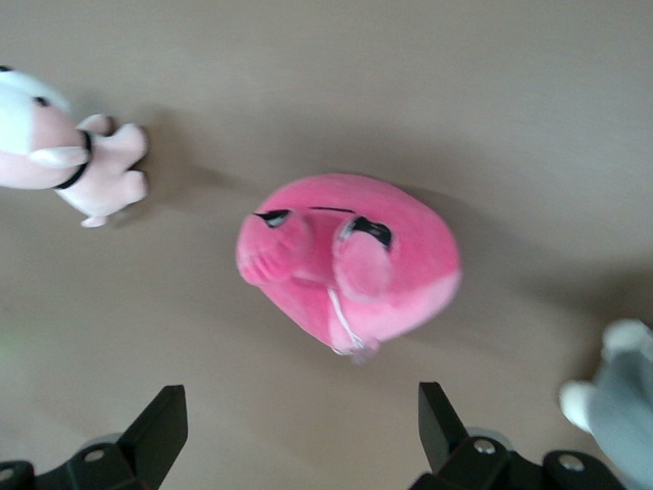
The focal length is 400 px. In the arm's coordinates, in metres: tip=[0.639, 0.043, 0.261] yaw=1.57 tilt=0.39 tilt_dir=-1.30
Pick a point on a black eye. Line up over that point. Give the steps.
Black eye: pixel (361, 224)
Where the gripper would land: (410, 253)
Error right in the image ≈ -0.002 m
Error up in the image ≈ 0.056 m
Image right, in the arm's axes = (cos(yaw), sin(yaw)) = (cos(1.57), sin(1.57)) = (0.001, 1.000)
Image up, in the arm's axes = (-sin(yaw), cos(yaw)) = (-1.000, 0.001)
Move = error right · image right + error up · image up = -0.002 · (0.001, 1.000) + 0.056 · (-1.000, 0.001) = (-0.056, -0.002) m
Target = tip + move = (0.639, 0.043) + (-0.056, -0.002) = (0.583, 0.041) m
Length of the move = √((-0.056)² + (-0.002)²) = 0.056 m
Lined up already (within 0.02 m)? 0.056 ≥ 0.02, so no
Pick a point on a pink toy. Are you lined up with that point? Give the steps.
Pink toy: pixel (354, 259)
Where the gripper would land: (410, 253)
Error right in the image ≈ -0.002 m
Error up in the image ≈ 0.038 m
Image right, in the arm's axes = (cos(yaw), sin(yaw)) = (cos(1.57), sin(1.57)) = (0.001, 1.000)
Image up, in the arm's axes = (-sin(yaw), cos(yaw)) = (-1.000, 0.001)
Move = error right · image right + error up · image up = -0.002 · (0.001, 1.000) + 0.038 · (-1.000, 0.001) = (-0.038, -0.002) m
Target = tip + move = (0.639, 0.043) + (-0.038, -0.002) = (0.601, 0.041) m
Length of the move = √((-0.038)² + (-0.002)²) = 0.038 m
Lined up (within 0.02 m)? 0.038 ≥ 0.02, so no
